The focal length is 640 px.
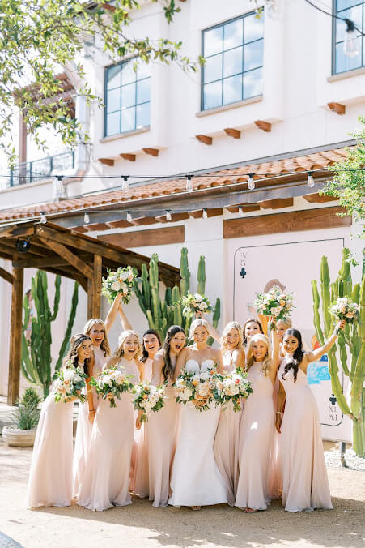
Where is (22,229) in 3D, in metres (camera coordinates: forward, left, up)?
(10.53, 2.62, 0.73)

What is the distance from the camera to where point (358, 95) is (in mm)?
10484

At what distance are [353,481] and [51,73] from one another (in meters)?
5.80

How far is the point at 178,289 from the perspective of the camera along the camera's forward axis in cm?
1120

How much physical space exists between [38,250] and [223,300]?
12.1 feet

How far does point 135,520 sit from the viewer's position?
6.02 m

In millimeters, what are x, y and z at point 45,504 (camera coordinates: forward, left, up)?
(6414, 1362, -2293)

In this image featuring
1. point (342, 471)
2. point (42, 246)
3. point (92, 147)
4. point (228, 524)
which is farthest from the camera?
point (92, 147)

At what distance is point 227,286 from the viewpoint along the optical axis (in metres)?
11.4

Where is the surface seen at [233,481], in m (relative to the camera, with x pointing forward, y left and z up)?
(6.68, -0.53, -2.15)

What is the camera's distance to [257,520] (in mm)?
6051

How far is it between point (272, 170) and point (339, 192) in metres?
2.56

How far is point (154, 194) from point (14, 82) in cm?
481

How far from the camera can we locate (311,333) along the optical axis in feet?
33.2

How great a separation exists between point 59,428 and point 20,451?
305 cm

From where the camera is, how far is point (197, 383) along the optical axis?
20.8 feet

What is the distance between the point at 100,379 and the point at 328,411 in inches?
186

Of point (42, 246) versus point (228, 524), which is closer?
point (228, 524)

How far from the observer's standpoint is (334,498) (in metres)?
6.80

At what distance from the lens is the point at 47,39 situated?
6.18 m

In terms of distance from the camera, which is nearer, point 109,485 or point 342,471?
point 109,485

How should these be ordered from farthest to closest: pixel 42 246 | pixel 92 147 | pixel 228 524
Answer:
pixel 92 147 > pixel 42 246 > pixel 228 524

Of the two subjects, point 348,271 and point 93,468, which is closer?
point 93,468
